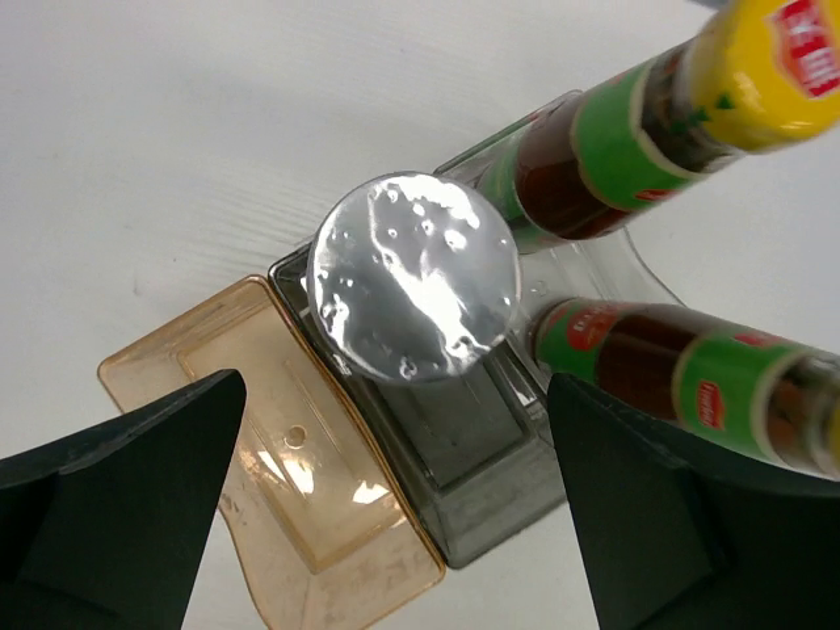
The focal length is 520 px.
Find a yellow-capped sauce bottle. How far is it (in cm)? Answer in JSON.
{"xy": [751, 85], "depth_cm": 9.7}
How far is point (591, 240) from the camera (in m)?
0.296
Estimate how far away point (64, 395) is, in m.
0.270
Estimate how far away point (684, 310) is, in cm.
19.2
